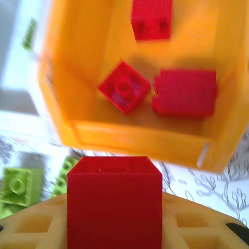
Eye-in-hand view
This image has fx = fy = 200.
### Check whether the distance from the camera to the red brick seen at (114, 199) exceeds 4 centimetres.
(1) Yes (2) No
1

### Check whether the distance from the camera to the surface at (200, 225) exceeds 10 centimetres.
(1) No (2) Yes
1

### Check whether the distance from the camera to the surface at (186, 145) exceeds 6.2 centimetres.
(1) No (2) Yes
2

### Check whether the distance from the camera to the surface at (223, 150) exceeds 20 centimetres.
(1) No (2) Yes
1

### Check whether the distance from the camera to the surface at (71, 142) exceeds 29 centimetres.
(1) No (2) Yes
1

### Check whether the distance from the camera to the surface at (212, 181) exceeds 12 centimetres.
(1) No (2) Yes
2

